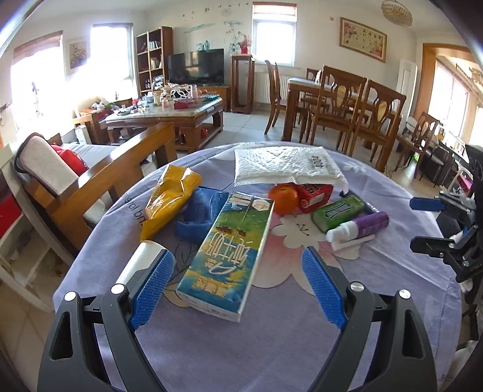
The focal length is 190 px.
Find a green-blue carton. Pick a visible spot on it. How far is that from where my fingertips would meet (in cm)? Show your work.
Where the fingertips would meet: pixel (236, 250), depth ≈ 13.1 cm
Green-blue carton: pixel (229, 253), depth ≈ 13.5 cm
Forward = object depth − fingertip depth = 13.5 − 13.1 = 0.4 cm
Right of the fingertips ≈ -0.5 cm
Down from the fingertips ≈ 0.4 cm
Straight-line distance = √(forward² + right² + down²) = √(0.4² + (-0.5)² + 0.4²) = 0.8 cm
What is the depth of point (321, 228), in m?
0.20
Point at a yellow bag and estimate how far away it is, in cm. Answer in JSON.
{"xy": [169, 202], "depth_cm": 19.8}
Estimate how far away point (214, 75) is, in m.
2.94
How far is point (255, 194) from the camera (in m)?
0.26
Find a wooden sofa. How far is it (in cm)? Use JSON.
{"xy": [100, 181], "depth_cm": 62.7}
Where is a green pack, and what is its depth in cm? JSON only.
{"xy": [338, 213], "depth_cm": 20.6}
